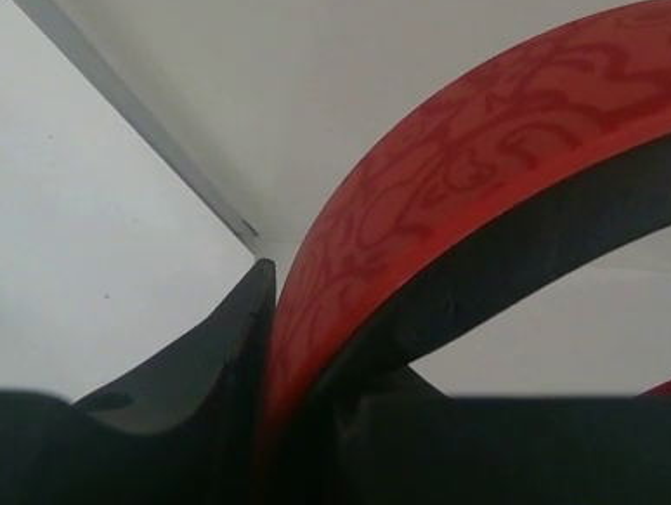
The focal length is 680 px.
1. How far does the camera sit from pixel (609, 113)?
2.6 inches.
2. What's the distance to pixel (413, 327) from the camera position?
3.0 inches.
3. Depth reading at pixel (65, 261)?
23.1 inches.
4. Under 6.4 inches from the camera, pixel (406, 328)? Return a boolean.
True
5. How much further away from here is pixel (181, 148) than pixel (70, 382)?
5.3 inches.
